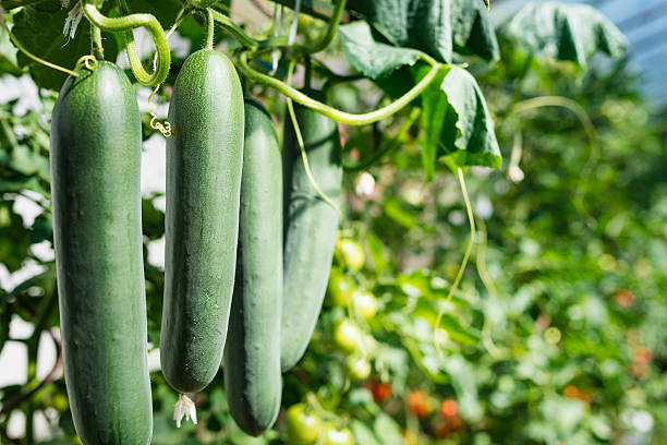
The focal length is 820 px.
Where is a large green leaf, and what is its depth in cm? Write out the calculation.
Location: (438, 101)
Edge pixels: (344, 25), (499, 165)
Apparent span = sqrt((499 - 344)^2 + (165 - 25)^2) = 209 px
Real span: about 15.6 cm
Distance from the camera = focal length * real span / apparent span = 820 * 15.6 / 209 = 61.2 cm
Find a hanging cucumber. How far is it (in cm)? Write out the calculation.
Location: (199, 216)
Edge pixels: (190, 389), (209, 49)
Apparent span = sqrt((209 - 190)^2 + (389 - 49)^2) = 341 px
Real span: about 19.2 cm
Distance from the camera = focal length * real span / apparent span = 820 * 19.2 / 341 = 46.2 cm
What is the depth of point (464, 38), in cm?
66.6
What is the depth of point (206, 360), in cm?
46.7
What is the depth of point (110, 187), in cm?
44.2
